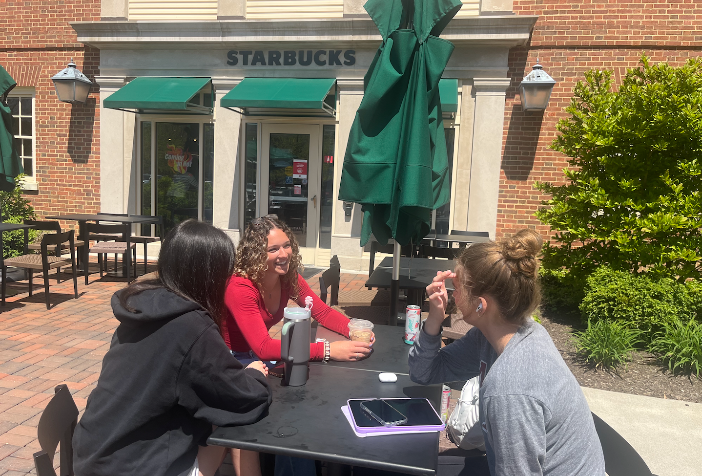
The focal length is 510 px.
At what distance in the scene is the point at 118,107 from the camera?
8.58 m

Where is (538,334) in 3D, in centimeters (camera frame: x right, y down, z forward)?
(63, 32, 171)

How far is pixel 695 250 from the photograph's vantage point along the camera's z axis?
5371mm

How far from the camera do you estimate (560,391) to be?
156cm

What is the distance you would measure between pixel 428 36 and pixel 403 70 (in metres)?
0.31

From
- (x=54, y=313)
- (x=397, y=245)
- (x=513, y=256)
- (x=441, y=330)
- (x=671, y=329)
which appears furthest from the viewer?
(x=54, y=313)

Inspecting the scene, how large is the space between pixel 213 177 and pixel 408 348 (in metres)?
7.64

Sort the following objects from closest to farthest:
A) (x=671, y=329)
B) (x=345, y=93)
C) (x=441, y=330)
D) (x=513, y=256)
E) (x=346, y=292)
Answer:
(x=513, y=256), (x=441, y=330), (x=671, y=329), (x=346, y=292), (x=345, y=93)

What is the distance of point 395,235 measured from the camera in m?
3.19

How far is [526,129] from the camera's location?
8477mm

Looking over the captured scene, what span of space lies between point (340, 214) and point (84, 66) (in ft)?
18.7

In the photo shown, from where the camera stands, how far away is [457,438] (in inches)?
102

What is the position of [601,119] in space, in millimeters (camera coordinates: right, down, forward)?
(2759, -1308, 5629)

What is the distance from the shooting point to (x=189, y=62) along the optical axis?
928 centimetres

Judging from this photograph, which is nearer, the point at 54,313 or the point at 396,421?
the point at 396,421

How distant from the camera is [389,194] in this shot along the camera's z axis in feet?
10.2

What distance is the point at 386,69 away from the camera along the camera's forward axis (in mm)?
3070

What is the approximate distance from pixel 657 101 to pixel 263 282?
4686mm

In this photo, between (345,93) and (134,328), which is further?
(345,93)

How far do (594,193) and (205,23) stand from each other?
275 inches

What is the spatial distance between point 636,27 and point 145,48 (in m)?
8.40

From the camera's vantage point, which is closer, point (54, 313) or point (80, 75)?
point (54, 313)

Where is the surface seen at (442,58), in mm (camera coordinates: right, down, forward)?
(561, -1097, 3135)
